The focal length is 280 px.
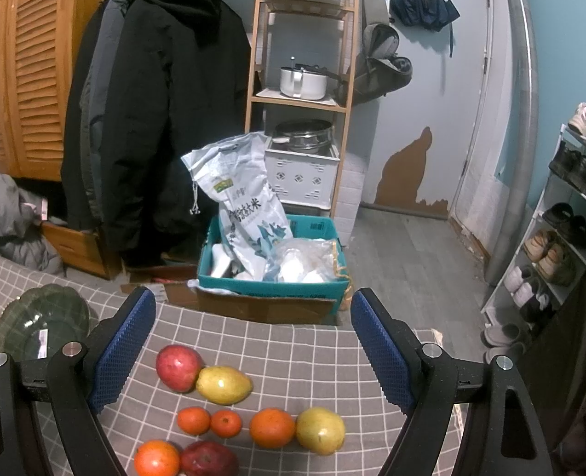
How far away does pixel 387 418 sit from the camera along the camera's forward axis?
0.377 metres

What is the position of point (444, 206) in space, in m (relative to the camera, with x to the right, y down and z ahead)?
(1.065, -0.199, 1.772)

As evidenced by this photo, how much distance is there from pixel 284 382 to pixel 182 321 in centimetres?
20.9

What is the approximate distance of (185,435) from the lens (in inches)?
12.44

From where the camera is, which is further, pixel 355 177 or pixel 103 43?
pixel 355 177

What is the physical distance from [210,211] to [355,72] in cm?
61.1

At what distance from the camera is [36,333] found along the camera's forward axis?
1.187 ft

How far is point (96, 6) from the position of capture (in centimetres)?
47.3

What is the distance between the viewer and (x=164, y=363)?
34.3cm

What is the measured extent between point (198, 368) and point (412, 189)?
67.39 inches

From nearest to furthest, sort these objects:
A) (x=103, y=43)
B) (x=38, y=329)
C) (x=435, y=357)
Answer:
(x=435, y=357)
(x=38, y=329)
(x=103, y=43)

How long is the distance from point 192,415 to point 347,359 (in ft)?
0.912

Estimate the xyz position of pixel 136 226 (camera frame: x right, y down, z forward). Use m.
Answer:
(-0.419, -0.026, 0.680)

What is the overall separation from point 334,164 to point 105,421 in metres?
0.805

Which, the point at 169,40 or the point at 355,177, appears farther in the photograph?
the point at 355,177

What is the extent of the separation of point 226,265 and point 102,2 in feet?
2.811

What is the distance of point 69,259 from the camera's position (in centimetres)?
90.1

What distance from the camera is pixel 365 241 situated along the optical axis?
1.492 meters

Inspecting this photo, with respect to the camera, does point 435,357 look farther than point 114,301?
No

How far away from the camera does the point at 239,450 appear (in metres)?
0.317

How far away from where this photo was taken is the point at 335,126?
1.008 meters

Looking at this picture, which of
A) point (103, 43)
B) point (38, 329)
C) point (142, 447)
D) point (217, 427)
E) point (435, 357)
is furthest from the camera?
point (103, 43)

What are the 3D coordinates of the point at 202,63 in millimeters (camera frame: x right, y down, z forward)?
(-233, -473, 635)
